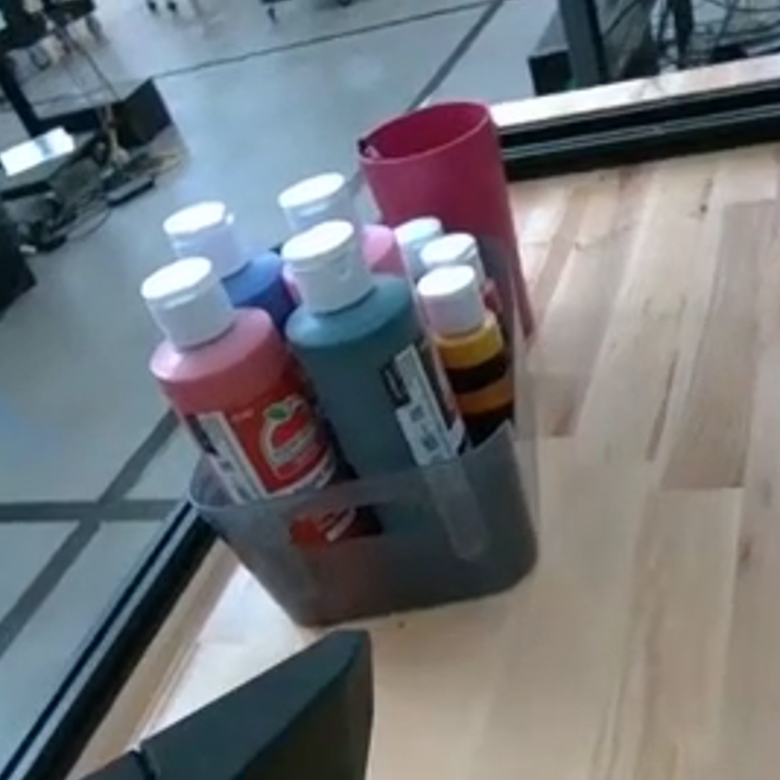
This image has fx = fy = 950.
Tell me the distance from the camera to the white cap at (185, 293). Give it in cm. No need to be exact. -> 34
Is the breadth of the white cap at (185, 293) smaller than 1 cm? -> Nope.
